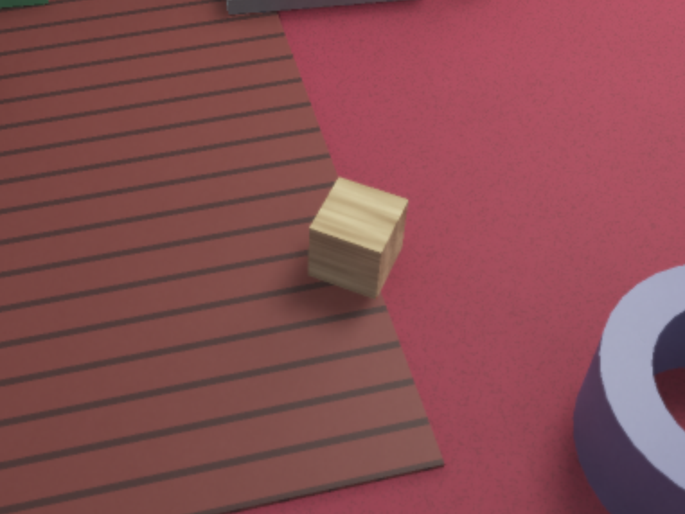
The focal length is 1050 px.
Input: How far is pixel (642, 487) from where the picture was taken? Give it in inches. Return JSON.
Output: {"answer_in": 15.3}
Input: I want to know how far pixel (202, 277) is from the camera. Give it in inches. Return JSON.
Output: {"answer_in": 18.8}
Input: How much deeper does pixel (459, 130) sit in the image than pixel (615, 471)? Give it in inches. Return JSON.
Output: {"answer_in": 5.8}
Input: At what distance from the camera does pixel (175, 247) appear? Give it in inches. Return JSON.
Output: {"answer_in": 19.2}
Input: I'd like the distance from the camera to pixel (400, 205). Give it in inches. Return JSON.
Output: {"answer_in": 18.3}
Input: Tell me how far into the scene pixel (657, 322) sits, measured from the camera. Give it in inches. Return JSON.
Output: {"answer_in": 16.4}
